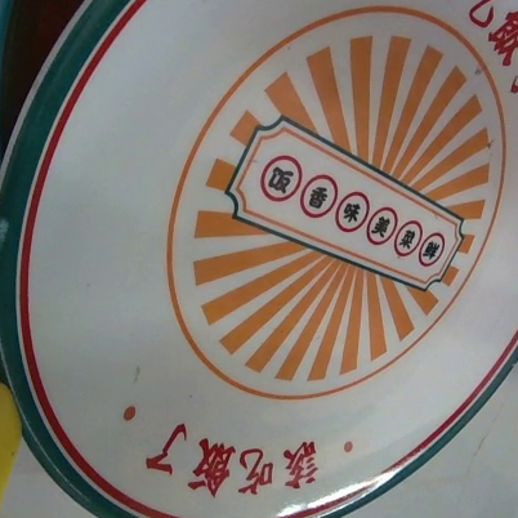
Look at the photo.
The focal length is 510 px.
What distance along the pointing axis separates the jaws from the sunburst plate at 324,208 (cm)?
4.9
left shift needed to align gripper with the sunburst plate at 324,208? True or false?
False.
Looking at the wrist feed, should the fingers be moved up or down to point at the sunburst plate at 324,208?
up
